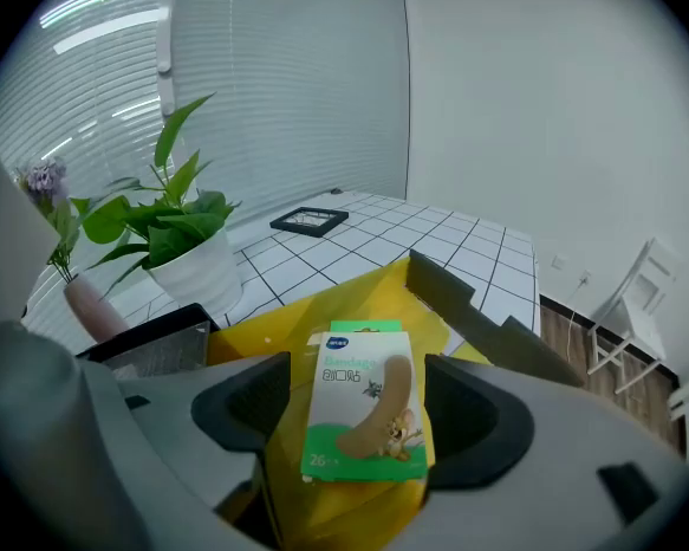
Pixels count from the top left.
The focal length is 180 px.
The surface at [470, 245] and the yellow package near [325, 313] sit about 285 millimetres from each other.
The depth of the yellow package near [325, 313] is 171 millimetres.
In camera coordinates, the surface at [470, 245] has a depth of 278 millimetres.
